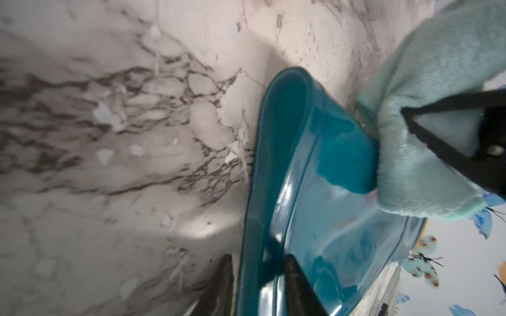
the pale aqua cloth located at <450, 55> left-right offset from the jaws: 0.128 m right.
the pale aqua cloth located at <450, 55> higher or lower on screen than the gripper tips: Higher.
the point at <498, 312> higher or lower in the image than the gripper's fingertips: Lower.
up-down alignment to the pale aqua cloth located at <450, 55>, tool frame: 0.094 m up.
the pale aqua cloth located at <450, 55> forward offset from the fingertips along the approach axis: 0.070 m.
